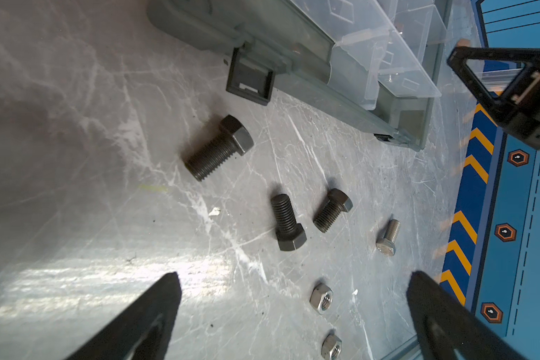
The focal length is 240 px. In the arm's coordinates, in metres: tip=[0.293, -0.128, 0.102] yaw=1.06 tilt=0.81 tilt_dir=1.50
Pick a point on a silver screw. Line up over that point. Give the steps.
Silver screw: pixel (387, 242)
Going straight down, the gripper lands at: (199, 216)
Offset right in the image ≈ 0.251 m
Offset up in the image ≈ -0.105 m
Image right, in the arm's axes = (cos(yaw), sin(yaw)) = (cos(1.06), sin(1.06)) = (0.489, 0.872)
Image up, in the arm's axes = (-sin(yaw), cos(yaw)) = (-0.872, 0.489)
Move = offset right × image right + offset up × image up = 0.251 × (0.489, 0.872) + (-0.105) × (-0.872, 0.489) = (0.214, 0.168) m
Target = tip + move = (0.293, -0.128) + (0.214, 0.168) = (0.507, 0.040) m
Length of the move = √(0.214² + 0.168²) = 0.272 m
Lined up already (within 0.02 m)? 0.272 ≥ 0.02, so no
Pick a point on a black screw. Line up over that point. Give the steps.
Black screw: pixel (231, 141)
Going straight down, the gripper lands at: (199, 216)
Offset right in the image ≈ 0.014 m
Offset up in the image ≈ 0.048 m
Image right, in the arm's axes = (cos(yaw), sin(yaw)) = (cos(1.06), sin(1.06)) = (0.489, 0.872)
Image up, in the arm's axes = (-sin(yaw), cos(yaw)) = (-0.872, 0.489)
Move = offset right × image right + offset up × image up = 0.014 × (0.489, 0.872) + 0.048 × (-0.872, 0.489) = (-0.035, 0.036) m
Target = tip + move = (0.293, -0.128) + (-0.035, 0.036) = (0.258, -0.092) m
Length of the move = √((-0.035)² + 0.036²) = 0.050 m
Lined up already (within 0.02 m)? 0.050 ≥ 0.02, so no
